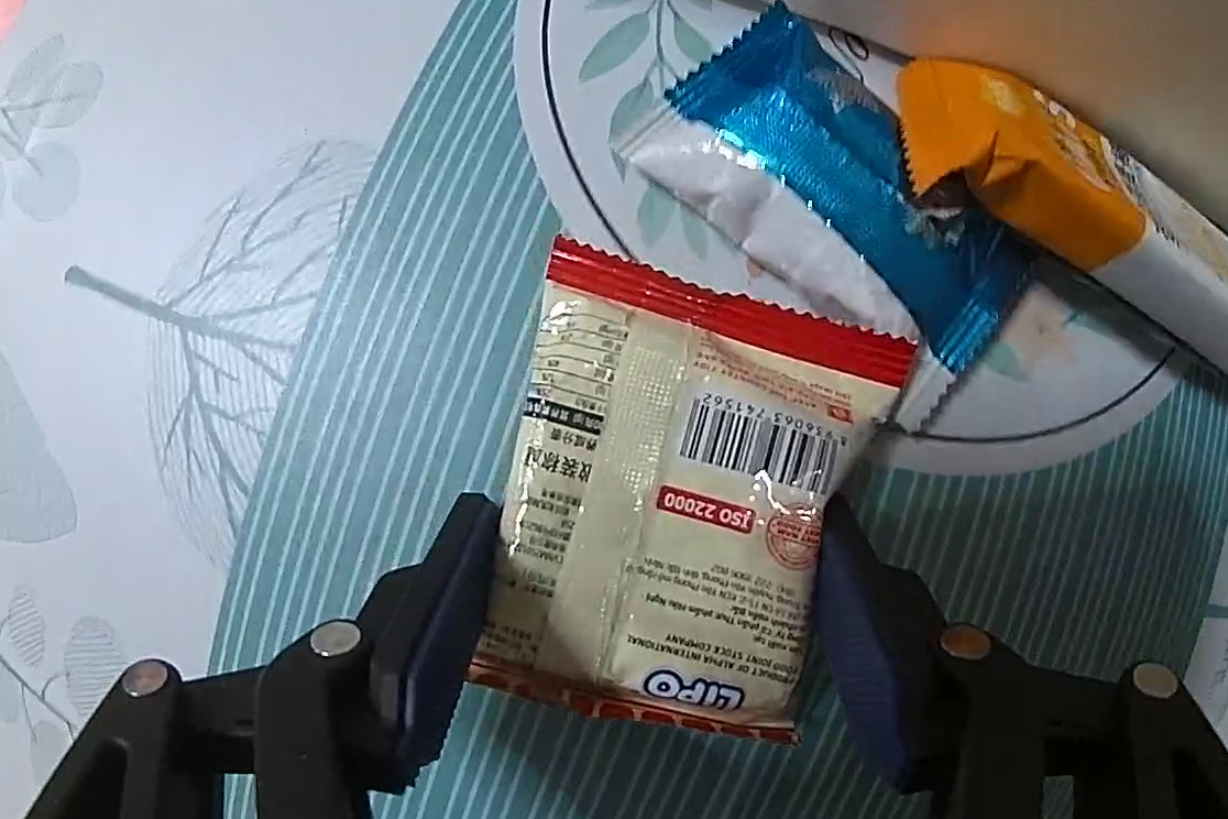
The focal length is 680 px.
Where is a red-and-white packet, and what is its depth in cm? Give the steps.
Pixel: (690, 430)
Edges: (512, 458), (816, 548)
Size in the image = sqrt((816 - 512)**2 + (548 - 458)**2) = 317 px
Physical size ~ 5.2 cm
Depth = focal length * physical size / size in the image = 680 * 5.2 / 317 = 11.2 cm
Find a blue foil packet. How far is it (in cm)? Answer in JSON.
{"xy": [782, 102], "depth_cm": 11.9}
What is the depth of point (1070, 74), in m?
0.11
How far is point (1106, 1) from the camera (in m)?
0.09
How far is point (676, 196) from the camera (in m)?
0.13
